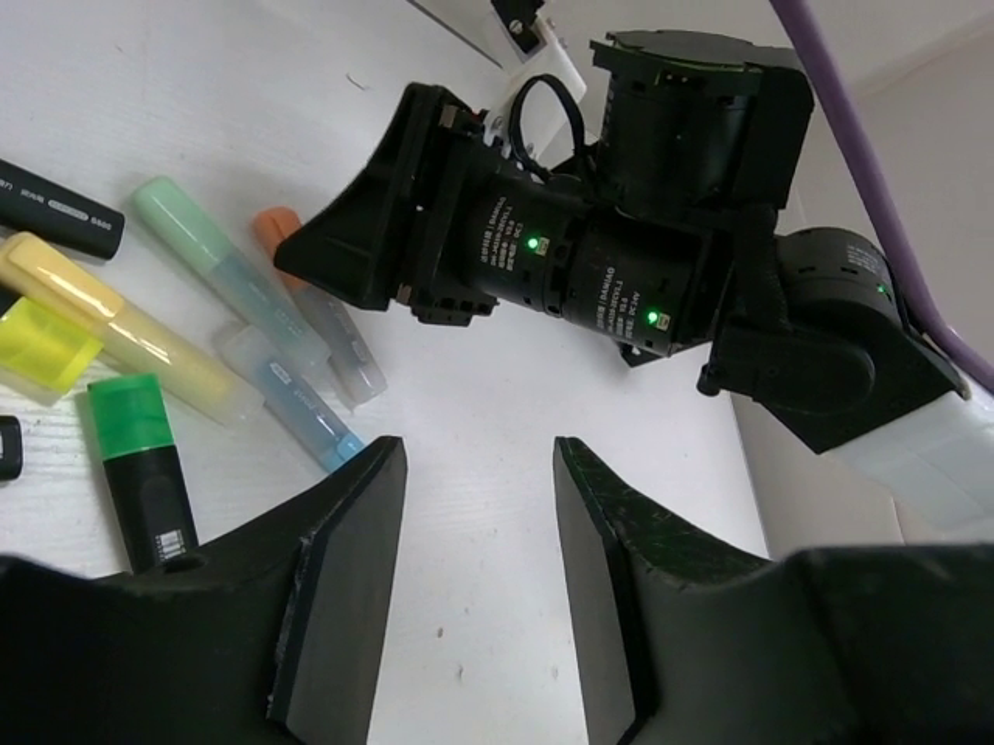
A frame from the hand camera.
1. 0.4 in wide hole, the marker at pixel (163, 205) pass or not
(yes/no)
No.
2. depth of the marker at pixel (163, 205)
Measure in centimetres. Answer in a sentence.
Seen from the camera, the marker at pixel (163, 205) lies at a depth of 27.8 cm.
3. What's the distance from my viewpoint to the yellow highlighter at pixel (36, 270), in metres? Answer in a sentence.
From the viewpoint of this photo, the yellow highlighter at pixel (36, 270) is 0.230 m away.
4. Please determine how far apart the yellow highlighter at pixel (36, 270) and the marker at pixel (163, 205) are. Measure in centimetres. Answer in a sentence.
Taking depth into account, the yellow highlighter at pixel (36, 270) and the marker at pixel (163, 205) are 6.5 cm apart.
